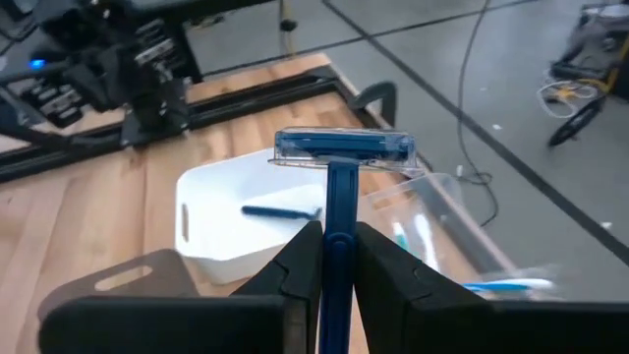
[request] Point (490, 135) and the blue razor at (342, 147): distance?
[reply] approx. 199.2 centimetres
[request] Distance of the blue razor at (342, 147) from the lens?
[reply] approx. 9.4 centimetres
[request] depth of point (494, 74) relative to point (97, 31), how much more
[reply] approx. 187.0 centimetres
